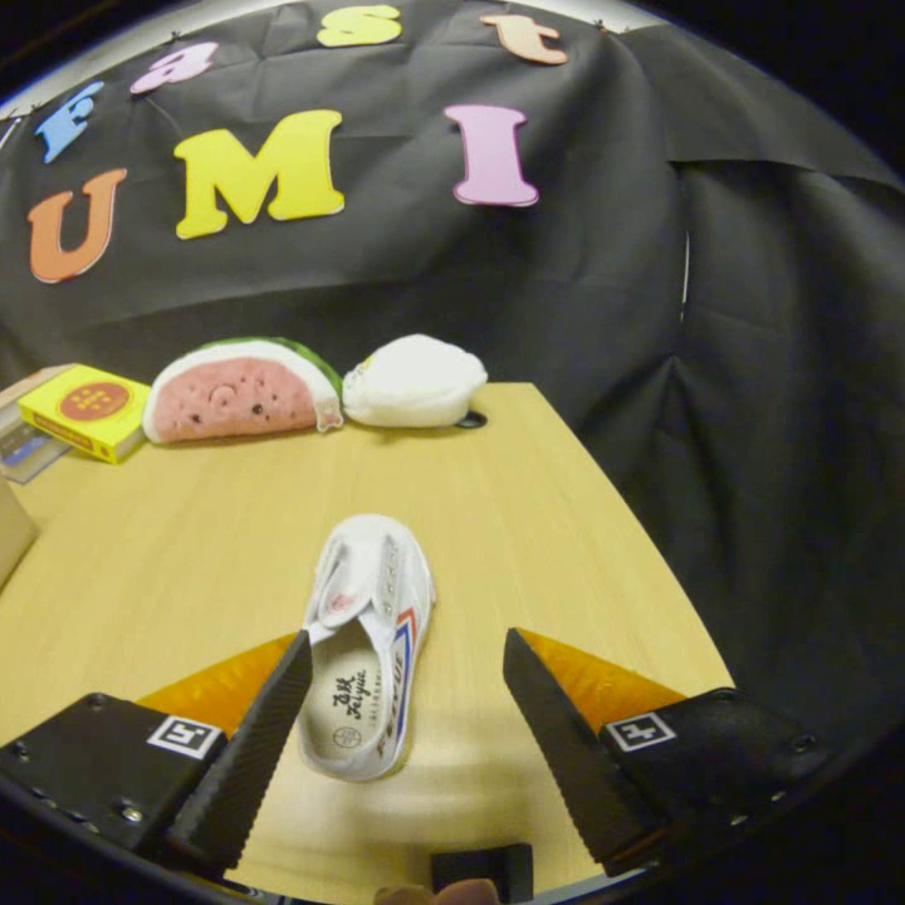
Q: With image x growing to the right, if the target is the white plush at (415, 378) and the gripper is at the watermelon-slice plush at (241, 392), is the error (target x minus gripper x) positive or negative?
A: positive
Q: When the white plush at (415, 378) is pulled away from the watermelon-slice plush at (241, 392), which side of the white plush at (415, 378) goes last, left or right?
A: left
